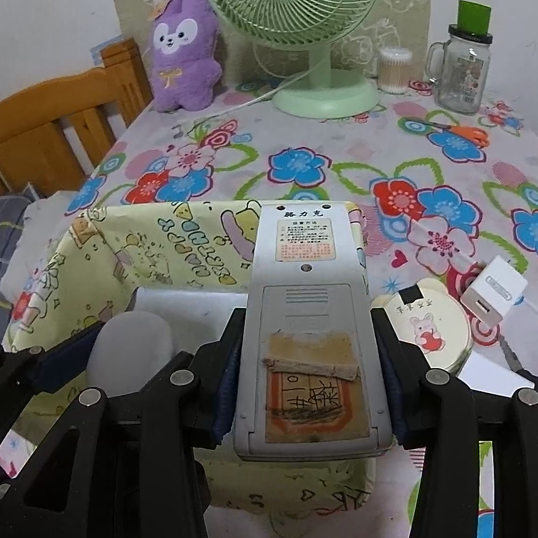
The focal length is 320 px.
Input: Who is nearer to the camera, the white charger or the calculator?
Output: the calculator
Input: What would you say the width of the calculator is in m?
Output: 0.042m
